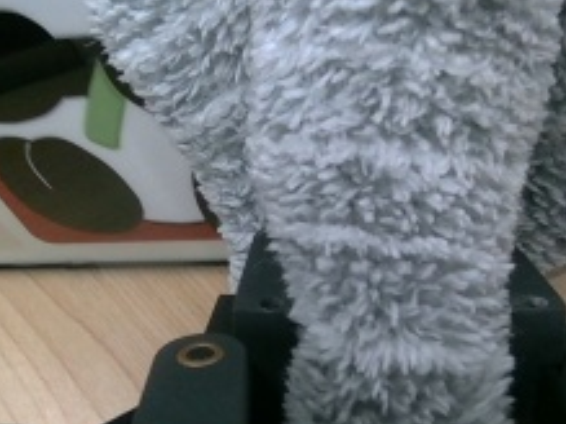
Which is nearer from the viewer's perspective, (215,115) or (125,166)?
(215,115)

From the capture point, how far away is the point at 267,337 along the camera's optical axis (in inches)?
2.96

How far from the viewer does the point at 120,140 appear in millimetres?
141

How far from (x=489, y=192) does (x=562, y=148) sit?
2.6 cm

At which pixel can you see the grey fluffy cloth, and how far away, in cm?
(404,184), 6.8 cm

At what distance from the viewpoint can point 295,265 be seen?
0.07 meters

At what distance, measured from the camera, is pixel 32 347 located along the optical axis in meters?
0.20

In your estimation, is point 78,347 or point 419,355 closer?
point 419,355

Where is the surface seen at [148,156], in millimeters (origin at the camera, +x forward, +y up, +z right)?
(144, 14, -33)

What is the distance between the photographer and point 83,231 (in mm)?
179

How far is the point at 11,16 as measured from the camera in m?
0.12

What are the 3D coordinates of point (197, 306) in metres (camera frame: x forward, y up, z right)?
(0.183, -0.031, -0.027)

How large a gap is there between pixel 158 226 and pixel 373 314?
4.37 inches

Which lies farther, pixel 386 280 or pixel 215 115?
pixel 215 115

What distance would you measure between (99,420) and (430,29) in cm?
16.3

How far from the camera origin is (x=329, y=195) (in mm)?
72

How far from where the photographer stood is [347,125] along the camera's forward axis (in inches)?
2.75
